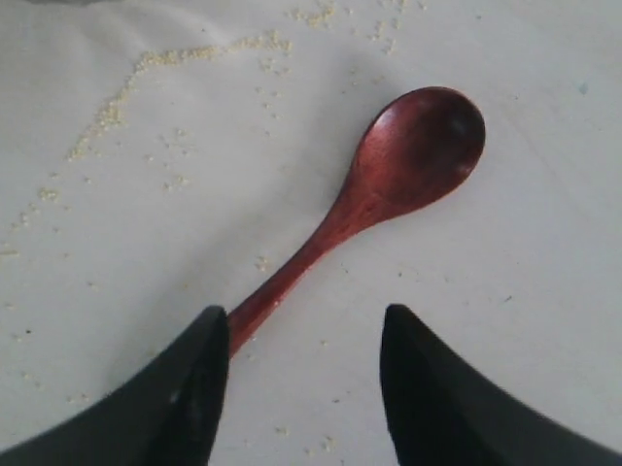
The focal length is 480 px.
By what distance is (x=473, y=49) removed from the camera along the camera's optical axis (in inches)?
8.13

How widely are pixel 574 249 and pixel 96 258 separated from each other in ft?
0.629

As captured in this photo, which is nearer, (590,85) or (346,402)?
(346,402)

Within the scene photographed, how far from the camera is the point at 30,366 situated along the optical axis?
184 mm

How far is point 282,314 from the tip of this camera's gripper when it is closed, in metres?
0.070

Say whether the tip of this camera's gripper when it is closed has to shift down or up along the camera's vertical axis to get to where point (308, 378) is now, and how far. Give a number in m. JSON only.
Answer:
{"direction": "down", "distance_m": 0.033}

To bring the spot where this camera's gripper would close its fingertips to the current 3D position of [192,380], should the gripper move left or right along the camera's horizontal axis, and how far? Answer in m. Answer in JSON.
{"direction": "left", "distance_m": 0.021}

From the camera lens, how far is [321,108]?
201 mm

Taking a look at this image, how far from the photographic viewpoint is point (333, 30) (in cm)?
20.6

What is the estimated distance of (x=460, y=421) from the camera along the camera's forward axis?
75 millimetres

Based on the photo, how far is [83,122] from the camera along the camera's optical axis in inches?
7.73

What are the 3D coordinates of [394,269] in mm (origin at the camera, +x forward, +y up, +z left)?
(193, -23, -34)

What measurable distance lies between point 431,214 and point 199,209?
0.095m

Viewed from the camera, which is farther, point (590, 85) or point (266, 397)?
point (590, 85)

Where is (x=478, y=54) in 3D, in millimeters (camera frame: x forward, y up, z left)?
(206, 67, -72)

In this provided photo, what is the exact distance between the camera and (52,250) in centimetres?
19.0

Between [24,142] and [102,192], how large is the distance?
0.124 feet

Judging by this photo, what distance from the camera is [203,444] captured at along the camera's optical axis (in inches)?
3.97

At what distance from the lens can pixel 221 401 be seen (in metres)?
0.116

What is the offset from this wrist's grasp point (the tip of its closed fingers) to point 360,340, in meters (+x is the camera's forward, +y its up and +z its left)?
(0.069, -0.019, -0.021)

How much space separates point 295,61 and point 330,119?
0.029 metres

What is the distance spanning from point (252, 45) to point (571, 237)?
6.08 inches

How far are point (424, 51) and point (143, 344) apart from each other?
16.6cm

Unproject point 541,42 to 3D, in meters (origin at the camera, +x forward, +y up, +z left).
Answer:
(0.208, 0.073, -0.100)
